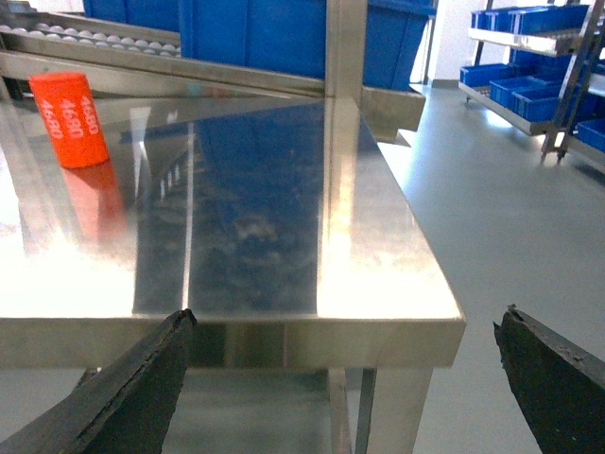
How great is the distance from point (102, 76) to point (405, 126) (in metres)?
0.574

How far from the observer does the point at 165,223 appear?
285 mm

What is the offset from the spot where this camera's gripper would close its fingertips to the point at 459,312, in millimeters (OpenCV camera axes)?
(73, 19, 102)

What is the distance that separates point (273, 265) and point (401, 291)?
79mm

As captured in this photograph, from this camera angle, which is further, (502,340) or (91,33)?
(91,33)

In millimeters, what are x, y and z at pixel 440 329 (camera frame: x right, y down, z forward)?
(70, 50, 201)

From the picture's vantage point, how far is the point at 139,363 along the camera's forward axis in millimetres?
79

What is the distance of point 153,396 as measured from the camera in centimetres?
8.2

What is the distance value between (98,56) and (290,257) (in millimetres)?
680

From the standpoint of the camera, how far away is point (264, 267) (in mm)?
234

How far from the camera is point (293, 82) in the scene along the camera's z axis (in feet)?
2.332

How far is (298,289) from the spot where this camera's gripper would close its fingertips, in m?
0.116

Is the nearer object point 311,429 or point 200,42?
point 200,42

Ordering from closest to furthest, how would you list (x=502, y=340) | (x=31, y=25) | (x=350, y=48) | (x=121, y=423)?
1. (x=121, y=423)
2. (x=502, y=340)
3. (x=350, y=48)
4. (x=31, y=25)

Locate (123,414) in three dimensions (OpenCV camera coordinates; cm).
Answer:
(-3.6, 3.5, 7.3)

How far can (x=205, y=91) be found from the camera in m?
0.692

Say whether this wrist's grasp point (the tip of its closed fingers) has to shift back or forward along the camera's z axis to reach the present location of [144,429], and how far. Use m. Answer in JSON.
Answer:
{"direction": "back", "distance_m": 0.022}

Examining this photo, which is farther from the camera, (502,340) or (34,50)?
(34,50)

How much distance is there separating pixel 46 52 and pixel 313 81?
19.29 inches

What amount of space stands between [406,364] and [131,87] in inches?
27.32

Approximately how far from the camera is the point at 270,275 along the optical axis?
0.228 metres

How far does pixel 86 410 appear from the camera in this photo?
0.067 meters

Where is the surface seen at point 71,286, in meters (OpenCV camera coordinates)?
(-0.139, 0.030, 0.220)

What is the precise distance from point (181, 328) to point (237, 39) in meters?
0.744

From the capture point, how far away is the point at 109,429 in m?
0.069

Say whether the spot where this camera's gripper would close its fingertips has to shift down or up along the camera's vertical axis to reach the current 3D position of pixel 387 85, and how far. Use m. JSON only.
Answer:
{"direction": "up", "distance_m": 0.319}

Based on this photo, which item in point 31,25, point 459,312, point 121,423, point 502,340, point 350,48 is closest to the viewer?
point 121,423
